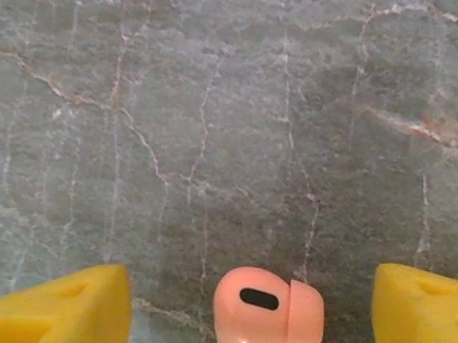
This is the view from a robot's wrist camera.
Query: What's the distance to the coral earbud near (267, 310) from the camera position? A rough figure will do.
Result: Its depth is about 0.10 m.
